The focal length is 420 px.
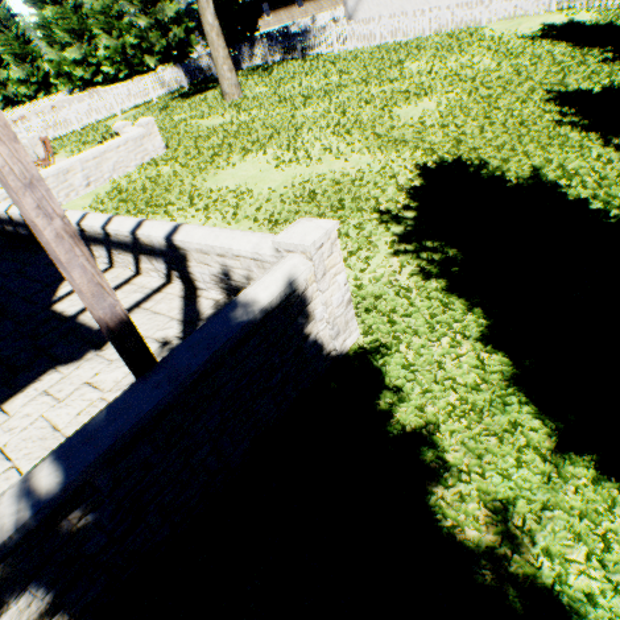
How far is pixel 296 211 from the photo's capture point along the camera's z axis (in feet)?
25.4

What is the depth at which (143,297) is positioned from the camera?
5696 millimetres

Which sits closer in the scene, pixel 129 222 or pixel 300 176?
pixel 129 222

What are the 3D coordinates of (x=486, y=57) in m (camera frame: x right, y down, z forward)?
(5.58, -7.99, 13.80)

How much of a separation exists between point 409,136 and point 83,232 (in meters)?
7.02

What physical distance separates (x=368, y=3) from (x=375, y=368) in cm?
2418

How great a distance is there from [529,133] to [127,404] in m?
9.39

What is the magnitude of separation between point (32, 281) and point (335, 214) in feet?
17.5

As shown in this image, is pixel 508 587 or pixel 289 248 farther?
pixel 289 248

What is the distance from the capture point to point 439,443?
3710 mm

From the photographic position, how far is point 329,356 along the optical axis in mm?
4296

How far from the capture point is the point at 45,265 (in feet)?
25.0

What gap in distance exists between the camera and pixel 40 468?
2.40 m

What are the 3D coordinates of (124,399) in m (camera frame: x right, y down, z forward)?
(-1.22, 0.59, 2.73)

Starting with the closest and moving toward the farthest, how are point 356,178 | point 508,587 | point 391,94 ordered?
point 508,587 < point 356,178 < point 391,94

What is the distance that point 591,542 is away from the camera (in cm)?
296

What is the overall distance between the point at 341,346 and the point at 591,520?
2472 millimetres

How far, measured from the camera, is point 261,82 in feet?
68.7

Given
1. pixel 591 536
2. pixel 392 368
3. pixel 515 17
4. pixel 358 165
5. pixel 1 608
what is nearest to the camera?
pixel 1 608

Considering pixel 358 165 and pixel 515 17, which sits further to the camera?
pixel 515 17

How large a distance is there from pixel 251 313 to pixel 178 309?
2.24 meters

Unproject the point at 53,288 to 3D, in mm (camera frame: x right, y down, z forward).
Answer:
(-4106, -337, 6710)

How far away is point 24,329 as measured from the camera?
5.80m
